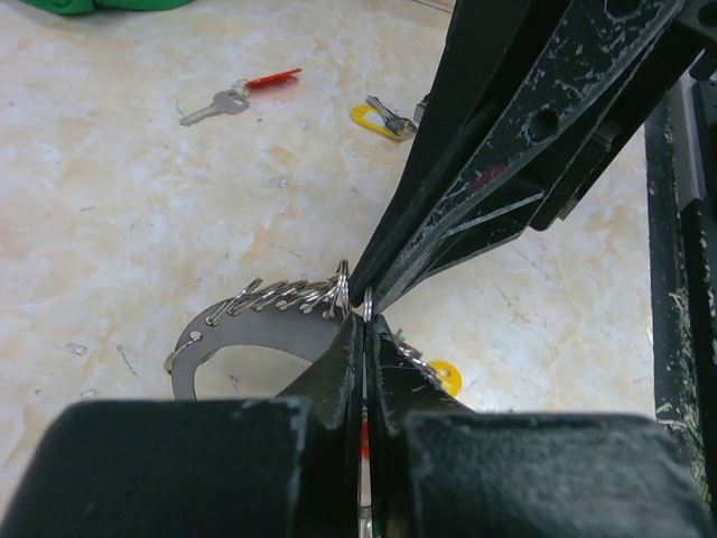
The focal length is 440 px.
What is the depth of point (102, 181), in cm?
27.5
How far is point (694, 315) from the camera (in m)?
0.307
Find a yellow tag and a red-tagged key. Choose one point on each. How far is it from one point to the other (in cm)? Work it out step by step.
Yellow tag: at (449, 374), depth ≈ 24.5 cm
Red-tagged key: at (280, 77), depth ≈ 34.2 cm
Difference across the image ≈ 23.8 cm
Depth difference = 34.2 - 24.5 = 9.7 cm
Total distance = √(difference across the image² + depth difference²) = √(23.8² + 9.7²) = 25.7 cm
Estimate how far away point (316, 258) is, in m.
0.271
